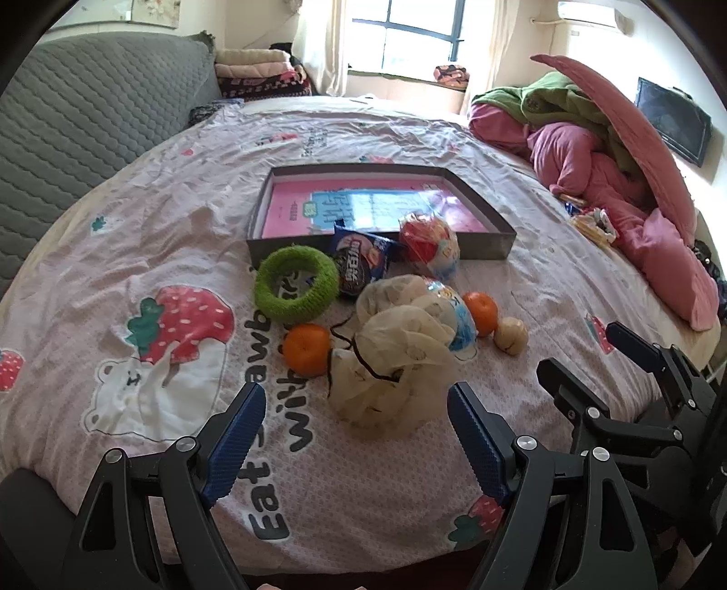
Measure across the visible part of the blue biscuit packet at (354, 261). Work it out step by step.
True size ≈ 5.3 cm
Edge pixels: (342, 292), (366, 233)
Apparent size = √((366 − 342)² + (292 − 233)²) = 64 px
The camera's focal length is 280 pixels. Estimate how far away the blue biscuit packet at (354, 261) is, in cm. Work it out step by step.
Distance = focal length × true size ÷ apparent size = 280 × 5.3 ÷ 64 = 23.2 cm
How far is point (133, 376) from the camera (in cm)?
17.1
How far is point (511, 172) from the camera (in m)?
0.527
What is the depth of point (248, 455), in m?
0.148
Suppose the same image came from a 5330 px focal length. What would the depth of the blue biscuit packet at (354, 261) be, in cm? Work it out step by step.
Distance = focal length × true size ÷ apparent size = 5330 × 5.3 ÷ 64 = 441.4 cm
